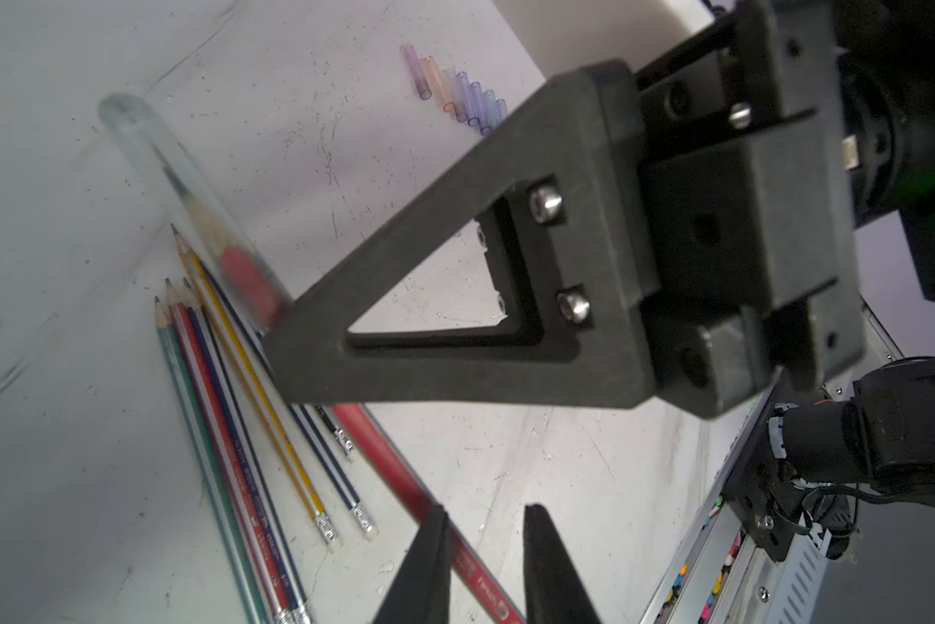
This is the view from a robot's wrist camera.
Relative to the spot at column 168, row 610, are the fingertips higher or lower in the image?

Higher

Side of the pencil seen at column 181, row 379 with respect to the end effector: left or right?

Left

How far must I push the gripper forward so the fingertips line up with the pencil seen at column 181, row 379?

Around 0.101 meters

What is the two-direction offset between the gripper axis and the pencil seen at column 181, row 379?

Left: 0.157 meters, down: 0.035 meters

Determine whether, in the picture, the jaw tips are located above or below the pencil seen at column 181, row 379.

Below

